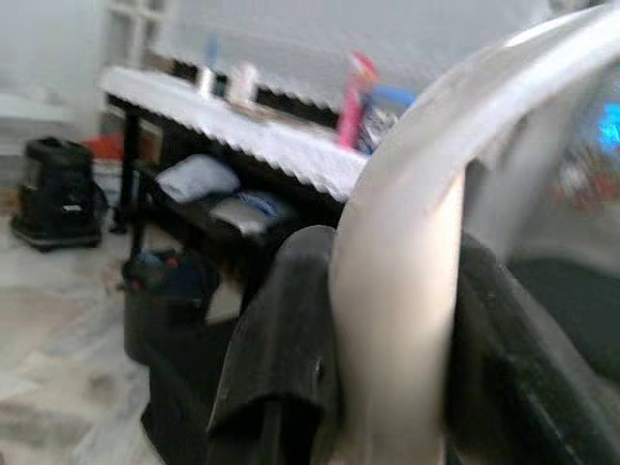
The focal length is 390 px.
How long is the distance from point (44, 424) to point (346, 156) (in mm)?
990

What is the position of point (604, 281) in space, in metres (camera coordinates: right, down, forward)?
(0.604, 0.116, 0.810)

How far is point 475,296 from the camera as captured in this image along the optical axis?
0.209 feet

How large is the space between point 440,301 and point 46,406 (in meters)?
1.225

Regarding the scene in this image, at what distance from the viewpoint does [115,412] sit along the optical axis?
3.301ft

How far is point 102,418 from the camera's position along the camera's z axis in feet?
3.232

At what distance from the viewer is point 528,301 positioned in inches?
2.50

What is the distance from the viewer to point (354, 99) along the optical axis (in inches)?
41.23

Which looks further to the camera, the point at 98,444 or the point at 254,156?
the point at 254,156

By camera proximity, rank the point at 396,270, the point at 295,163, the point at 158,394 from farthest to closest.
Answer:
1. the point at 295,163
2. the point at 158,394
3. the point at 396,270

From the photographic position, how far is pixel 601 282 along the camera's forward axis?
811 mm

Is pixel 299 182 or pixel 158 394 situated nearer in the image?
pixel 158 394

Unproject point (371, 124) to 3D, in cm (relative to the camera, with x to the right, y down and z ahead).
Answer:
(16.0, -27.2, 105.9)

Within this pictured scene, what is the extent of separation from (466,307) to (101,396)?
1.213 m

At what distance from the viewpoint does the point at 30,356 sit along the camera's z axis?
1081mm

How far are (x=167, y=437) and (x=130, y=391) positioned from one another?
251mm

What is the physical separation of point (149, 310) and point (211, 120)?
0.618 metres

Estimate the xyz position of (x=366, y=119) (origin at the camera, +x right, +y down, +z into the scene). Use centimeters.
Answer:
(14.8, -28.9, 107.2)

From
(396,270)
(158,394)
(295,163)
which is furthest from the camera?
(295,163)

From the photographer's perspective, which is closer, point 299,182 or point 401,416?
point 401,416

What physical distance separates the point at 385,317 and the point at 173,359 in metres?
0.959

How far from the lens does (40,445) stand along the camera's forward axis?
2.949ft

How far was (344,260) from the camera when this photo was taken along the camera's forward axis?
61 mm
